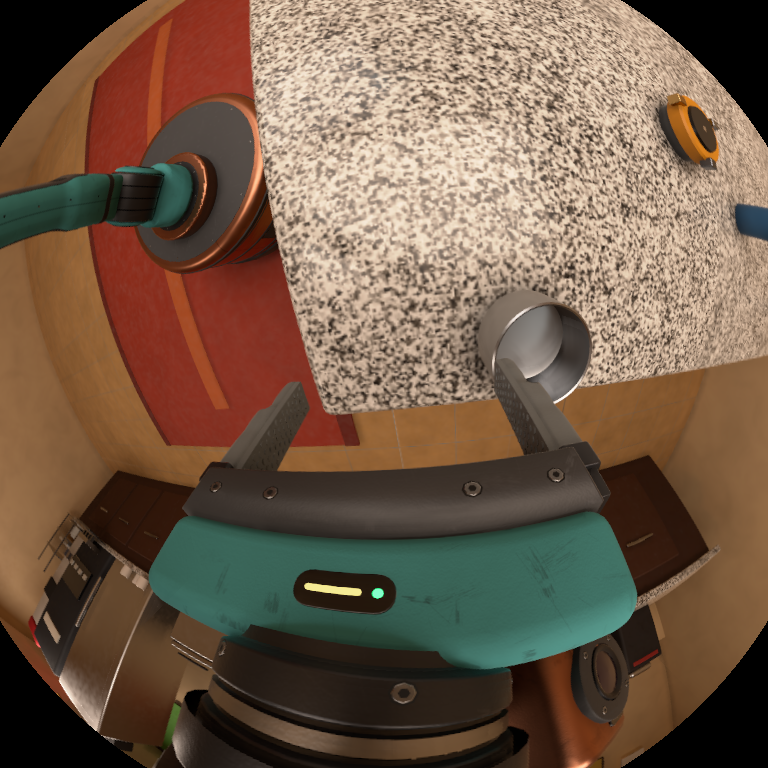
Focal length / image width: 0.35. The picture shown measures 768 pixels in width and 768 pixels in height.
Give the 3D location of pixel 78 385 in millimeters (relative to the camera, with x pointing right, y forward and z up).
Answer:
(-3283, 1576, -16)

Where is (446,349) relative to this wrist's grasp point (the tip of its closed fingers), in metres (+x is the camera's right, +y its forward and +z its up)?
(0.068, 0.167, 0.042)

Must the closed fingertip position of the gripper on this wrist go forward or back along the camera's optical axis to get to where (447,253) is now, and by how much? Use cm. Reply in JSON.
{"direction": "forward", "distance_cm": 11.3}

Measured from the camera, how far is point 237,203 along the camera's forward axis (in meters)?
0.51

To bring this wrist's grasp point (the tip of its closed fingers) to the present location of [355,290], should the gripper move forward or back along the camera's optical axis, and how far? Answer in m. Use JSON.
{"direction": "forward", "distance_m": 0.143}

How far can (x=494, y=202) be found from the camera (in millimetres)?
230

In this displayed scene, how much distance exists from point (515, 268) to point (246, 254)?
0.82 metres

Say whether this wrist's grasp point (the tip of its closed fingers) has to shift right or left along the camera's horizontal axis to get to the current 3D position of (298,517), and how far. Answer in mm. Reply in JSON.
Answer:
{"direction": "left", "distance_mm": 27}

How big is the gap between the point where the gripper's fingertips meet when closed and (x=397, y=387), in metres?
0.20

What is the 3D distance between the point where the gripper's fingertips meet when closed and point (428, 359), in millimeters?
185

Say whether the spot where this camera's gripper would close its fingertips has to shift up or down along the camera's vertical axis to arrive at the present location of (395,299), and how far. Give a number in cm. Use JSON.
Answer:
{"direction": "up", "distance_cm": 9.6}

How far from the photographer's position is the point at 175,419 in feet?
4.92

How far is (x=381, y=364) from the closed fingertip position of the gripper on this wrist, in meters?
0.19

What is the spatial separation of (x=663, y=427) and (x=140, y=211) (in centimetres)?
279.0

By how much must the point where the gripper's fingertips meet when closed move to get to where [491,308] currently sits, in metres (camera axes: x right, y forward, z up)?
(0.110, 0.119, 0.083)

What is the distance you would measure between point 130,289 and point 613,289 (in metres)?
2.04

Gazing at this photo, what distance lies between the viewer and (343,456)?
1483 millimetres

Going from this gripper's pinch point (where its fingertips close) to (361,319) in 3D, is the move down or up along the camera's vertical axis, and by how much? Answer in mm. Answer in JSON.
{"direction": "up", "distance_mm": 76}

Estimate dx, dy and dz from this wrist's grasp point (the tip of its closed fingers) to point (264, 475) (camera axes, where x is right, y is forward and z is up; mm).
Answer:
(-41, -83, -25)

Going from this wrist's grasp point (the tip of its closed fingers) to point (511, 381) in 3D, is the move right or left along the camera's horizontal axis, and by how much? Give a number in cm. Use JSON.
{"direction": "right", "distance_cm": 5.2}
